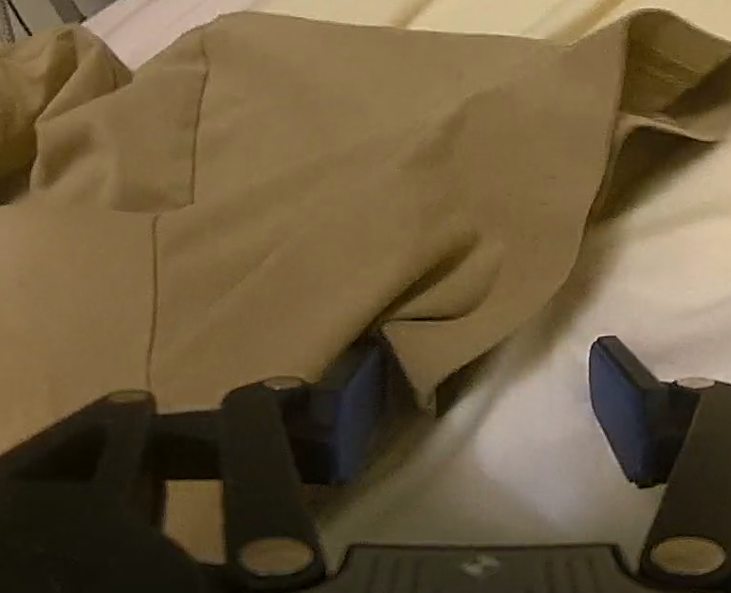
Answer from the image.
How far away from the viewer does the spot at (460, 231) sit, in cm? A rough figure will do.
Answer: Estimated at 15 cm.
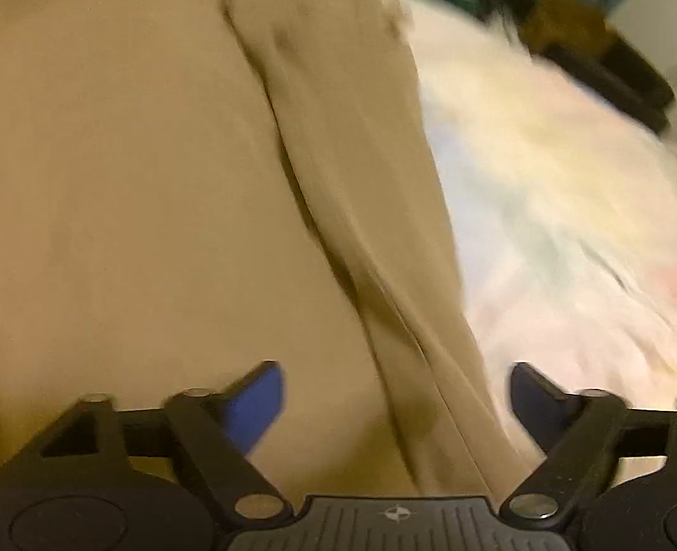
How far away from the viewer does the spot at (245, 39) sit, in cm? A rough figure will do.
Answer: Estimated at 32 cm.
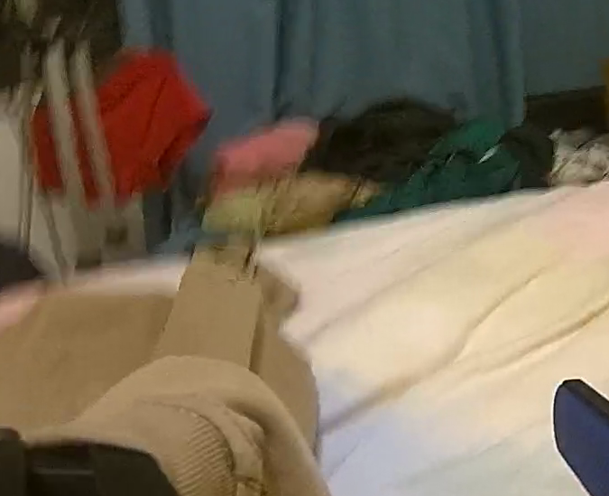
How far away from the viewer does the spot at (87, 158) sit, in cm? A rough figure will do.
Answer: Estimated at 124 cm.
